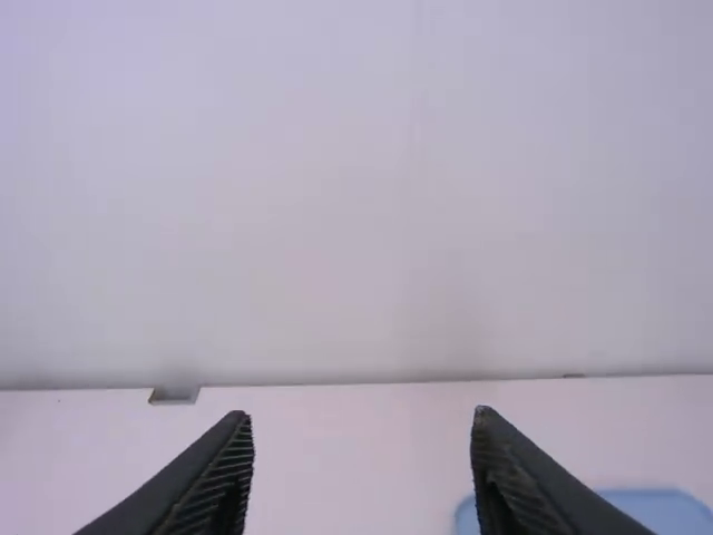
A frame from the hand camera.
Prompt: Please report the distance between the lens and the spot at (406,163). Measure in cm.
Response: 49.6

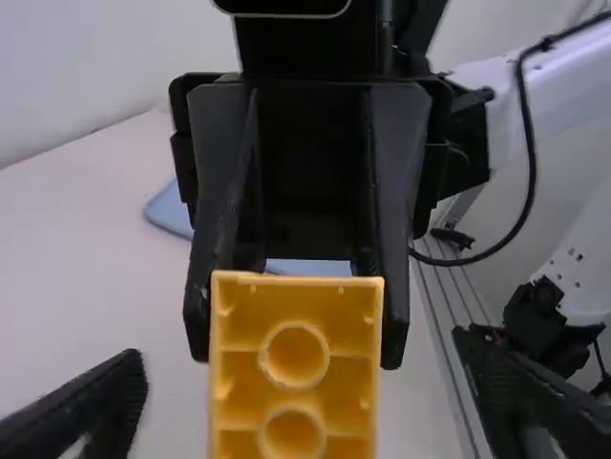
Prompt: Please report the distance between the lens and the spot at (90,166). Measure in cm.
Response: 58.9

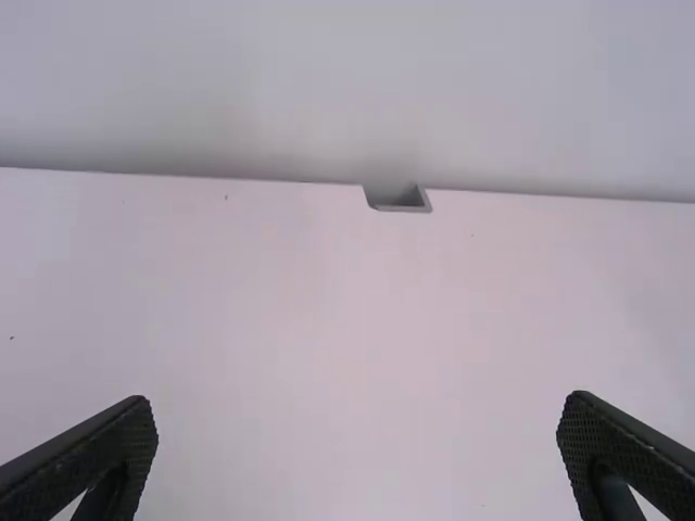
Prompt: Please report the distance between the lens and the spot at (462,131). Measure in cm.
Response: 40.0

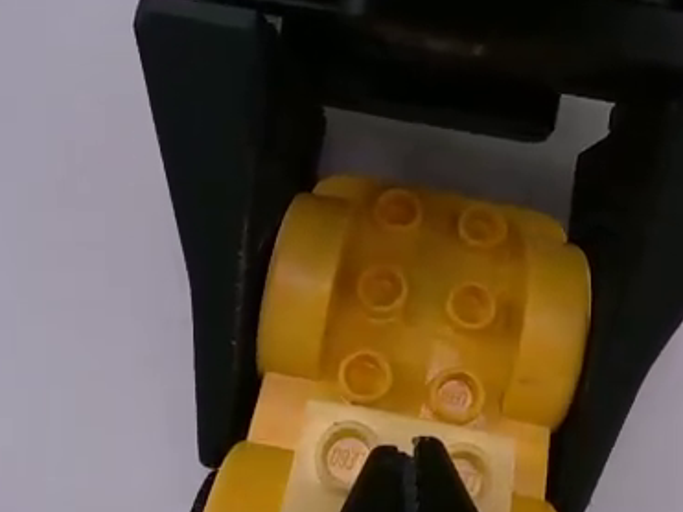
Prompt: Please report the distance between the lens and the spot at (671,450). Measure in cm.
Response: 14.2

